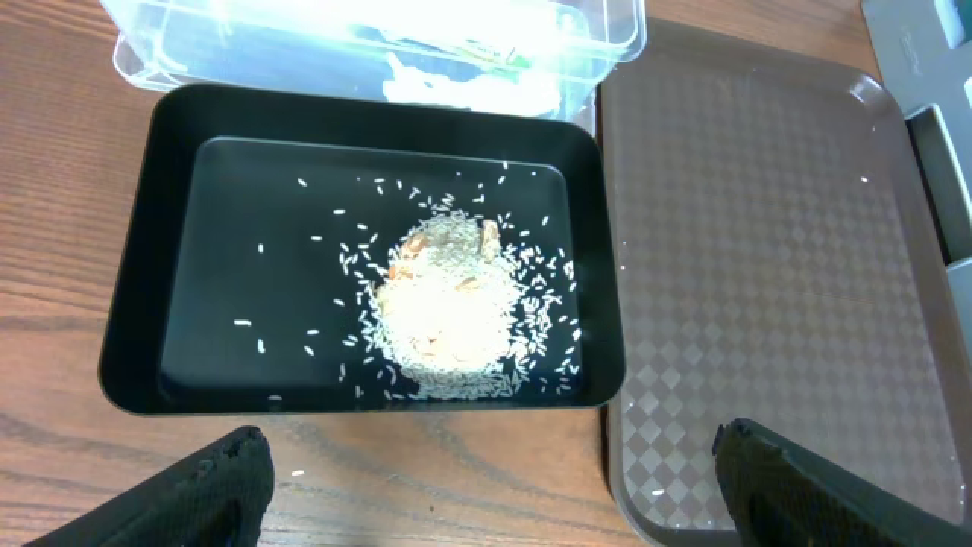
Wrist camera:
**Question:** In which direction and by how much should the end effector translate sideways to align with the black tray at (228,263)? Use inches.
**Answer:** 6.1 left

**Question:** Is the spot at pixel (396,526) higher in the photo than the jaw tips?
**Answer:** no

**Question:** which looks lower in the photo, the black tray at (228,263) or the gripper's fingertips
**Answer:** the gripper's fingertips

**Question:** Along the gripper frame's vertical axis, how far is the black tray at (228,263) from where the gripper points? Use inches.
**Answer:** 2.0 down

